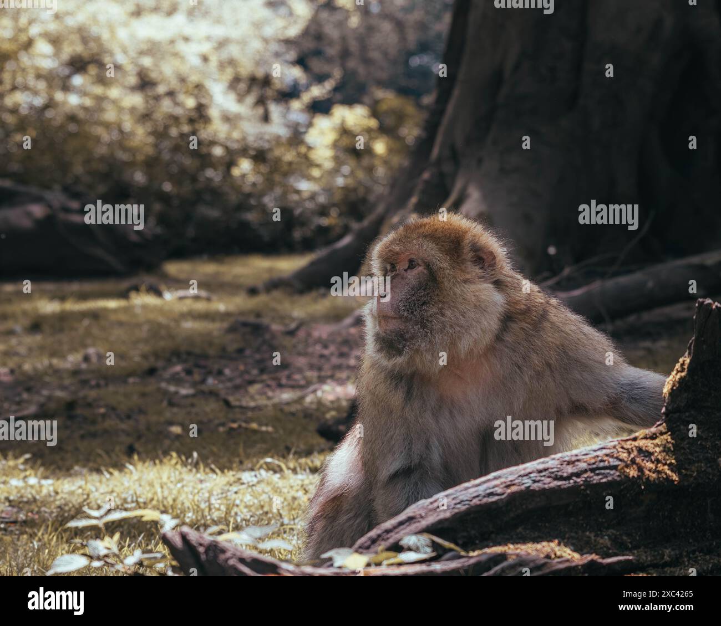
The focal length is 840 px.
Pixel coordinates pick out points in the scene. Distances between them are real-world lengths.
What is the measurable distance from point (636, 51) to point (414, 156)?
288cm

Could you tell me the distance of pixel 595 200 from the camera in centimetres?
842

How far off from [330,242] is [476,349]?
11862mm

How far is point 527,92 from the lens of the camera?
844cm

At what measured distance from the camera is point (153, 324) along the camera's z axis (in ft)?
29.5

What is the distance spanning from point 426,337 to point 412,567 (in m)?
1.05

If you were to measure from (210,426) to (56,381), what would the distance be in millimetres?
1893

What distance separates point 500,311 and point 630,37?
19.7 ft

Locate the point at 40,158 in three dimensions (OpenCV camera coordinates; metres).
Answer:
(-5.48, -2.65, 14.36)

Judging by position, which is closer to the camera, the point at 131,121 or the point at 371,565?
the point at 371,565

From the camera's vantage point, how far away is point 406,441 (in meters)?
3.09

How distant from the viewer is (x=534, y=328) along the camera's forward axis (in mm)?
3203

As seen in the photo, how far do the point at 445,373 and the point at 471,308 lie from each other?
0.26 m

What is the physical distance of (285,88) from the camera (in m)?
23.1

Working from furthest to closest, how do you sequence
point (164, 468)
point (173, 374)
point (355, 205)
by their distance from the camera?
point (355, 205) → point (173, 374) → point (164, 468)

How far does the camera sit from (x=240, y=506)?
4555 millimetres

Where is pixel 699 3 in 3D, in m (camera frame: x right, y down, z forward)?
(3.34, -3.05, 8.26)

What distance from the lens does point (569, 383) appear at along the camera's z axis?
321 cm

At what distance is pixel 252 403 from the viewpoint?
6.82 metres

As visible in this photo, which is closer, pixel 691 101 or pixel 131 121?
pixel 691 101

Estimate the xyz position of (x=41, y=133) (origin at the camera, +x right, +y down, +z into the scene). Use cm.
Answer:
(-554, -313, 1455)

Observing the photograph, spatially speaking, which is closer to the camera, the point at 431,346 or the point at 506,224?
the point at 431,346

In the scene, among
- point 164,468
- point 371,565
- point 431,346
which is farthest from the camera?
point 164,468
